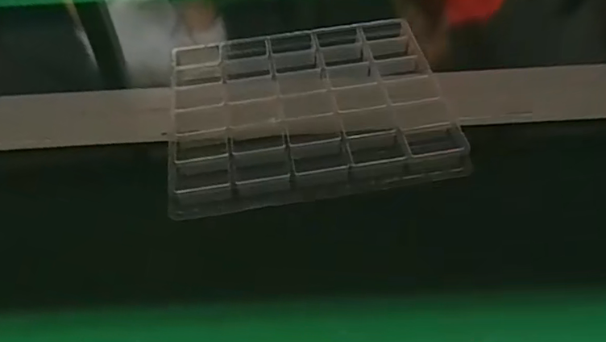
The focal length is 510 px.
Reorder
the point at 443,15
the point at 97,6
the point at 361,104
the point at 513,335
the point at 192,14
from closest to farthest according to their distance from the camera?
the point at 361,104
the point at 513,335
the point at 97,6
the point at 192,14
the point at 443,15

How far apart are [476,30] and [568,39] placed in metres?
0.390

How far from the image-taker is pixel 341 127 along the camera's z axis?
51.8 cm

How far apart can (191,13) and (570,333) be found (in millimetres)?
1206

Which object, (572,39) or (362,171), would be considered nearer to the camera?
(362,171)

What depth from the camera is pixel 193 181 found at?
1.588 ft

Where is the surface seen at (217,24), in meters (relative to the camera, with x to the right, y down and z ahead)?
(-0.257, -0.438, 1.529)

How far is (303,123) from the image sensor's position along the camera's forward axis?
1.712 ft

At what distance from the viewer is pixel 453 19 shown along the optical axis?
1.580 meters

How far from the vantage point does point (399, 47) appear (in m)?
0.628

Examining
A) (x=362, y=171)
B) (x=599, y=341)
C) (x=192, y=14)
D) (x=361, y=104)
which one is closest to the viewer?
(x=362, y=171)

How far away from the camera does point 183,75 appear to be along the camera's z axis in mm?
590

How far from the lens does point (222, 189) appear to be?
48.7 centimetres

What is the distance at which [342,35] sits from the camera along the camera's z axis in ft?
2.056

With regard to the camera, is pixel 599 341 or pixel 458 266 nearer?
pixel 599 341

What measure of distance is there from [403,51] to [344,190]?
224 millimetres

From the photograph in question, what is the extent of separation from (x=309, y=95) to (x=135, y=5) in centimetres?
106.4

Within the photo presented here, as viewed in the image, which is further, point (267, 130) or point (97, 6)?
point (97, 6)

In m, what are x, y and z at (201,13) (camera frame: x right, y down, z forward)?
(-0.290, -0.452, 1.466)

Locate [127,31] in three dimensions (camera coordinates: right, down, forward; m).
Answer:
(-0.499, -0.398, 1.453)

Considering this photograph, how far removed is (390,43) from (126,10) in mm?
1038

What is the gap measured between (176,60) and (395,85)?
25.3cm

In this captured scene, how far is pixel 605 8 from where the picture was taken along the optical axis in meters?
1.152
